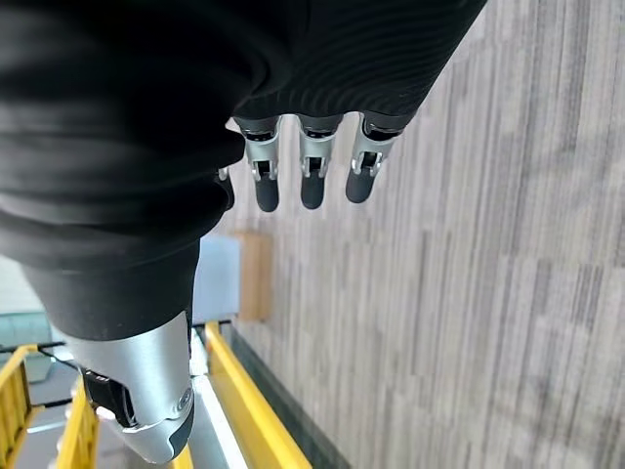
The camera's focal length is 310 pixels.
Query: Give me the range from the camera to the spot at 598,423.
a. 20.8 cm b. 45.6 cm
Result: b
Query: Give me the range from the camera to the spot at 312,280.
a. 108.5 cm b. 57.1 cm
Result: a
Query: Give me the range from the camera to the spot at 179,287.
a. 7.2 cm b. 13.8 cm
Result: a
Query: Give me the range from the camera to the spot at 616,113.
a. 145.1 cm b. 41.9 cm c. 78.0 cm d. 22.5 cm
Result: b
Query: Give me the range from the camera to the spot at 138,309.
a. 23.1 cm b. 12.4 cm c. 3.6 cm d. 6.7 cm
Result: d
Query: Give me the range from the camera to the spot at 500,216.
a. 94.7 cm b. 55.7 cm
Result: b
